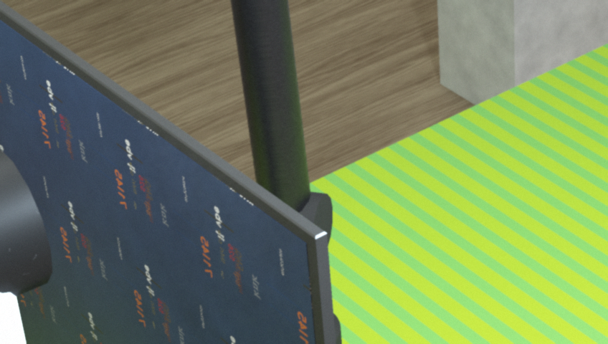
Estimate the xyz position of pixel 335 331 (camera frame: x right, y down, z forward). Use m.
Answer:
(0.029, 0.146, 1.637)

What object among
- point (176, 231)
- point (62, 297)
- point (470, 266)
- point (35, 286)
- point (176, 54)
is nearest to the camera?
point (35, 286)

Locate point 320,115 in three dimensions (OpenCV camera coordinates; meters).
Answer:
(0.032, -0.106, 3.357)

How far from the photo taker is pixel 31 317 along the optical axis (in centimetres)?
143.4

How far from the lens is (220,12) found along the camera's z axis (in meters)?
3.719

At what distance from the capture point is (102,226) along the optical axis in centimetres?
123.2

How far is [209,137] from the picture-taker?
332.2 cm

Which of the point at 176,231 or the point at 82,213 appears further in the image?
the point at 82,213

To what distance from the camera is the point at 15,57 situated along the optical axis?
1239mm

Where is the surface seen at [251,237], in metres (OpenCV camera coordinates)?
(-0.031, 0.038, 1.046)

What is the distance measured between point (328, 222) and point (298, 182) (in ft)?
0.231

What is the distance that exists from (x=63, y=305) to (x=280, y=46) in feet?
0.902

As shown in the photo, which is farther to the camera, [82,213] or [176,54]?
[176,54]

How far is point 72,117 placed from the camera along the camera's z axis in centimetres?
119.8

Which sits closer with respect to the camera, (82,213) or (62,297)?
(82,213)

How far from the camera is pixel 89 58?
3.601 m

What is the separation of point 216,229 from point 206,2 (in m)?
2.711

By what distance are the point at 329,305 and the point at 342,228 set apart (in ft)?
2.670

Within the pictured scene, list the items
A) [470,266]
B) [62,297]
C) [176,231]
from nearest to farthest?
[176,231] < [62,297] < [470,266]

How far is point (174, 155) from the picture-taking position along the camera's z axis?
1089 mm

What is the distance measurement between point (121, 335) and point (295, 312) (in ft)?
0.915

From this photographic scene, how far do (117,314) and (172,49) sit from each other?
2361 millimetres

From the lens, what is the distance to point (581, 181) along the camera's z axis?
186.4 cm
